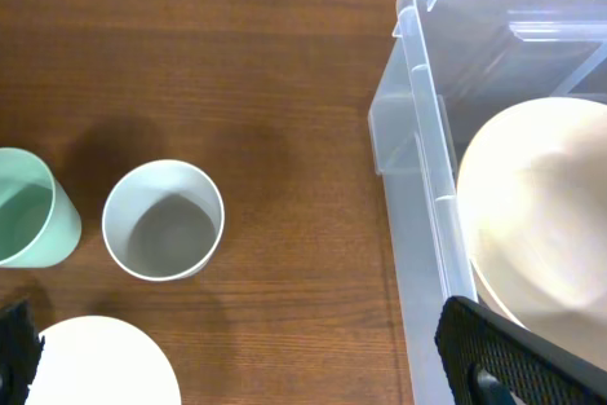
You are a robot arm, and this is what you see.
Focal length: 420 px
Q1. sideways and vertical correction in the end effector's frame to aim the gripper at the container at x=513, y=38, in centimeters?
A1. In the gripper frame, pointing the fingers straight at the container at x=513, y=38 calls for a shift of 20.0 centimeters right and 2.6 centimeters up.

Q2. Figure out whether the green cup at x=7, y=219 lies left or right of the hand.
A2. Left, as far as I can tell.

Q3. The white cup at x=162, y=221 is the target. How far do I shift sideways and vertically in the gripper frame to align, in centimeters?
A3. The sideways and vertical offset from the gripper's axis to the white cup at x=162, y=221 is 6.7 centimeters left and 11.7 centimeters down.

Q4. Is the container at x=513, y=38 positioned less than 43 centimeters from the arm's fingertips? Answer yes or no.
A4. Yes.

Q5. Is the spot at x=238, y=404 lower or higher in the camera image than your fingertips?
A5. In the camera image, the spot at x=238, y=404 appears lower than the fingertips.

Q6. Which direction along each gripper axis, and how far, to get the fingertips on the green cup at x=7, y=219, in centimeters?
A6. The gripper should go 18.6 centimeters left, 10.5 centimeters down and 20.7 centimeters forward.

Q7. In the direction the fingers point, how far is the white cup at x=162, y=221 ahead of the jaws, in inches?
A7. 8.8 inches.

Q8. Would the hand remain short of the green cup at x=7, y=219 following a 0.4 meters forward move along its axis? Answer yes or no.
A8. No.

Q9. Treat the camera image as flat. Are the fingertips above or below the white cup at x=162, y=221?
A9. The fingertips appear below the white cup at x=162, y=221 in the camera image.

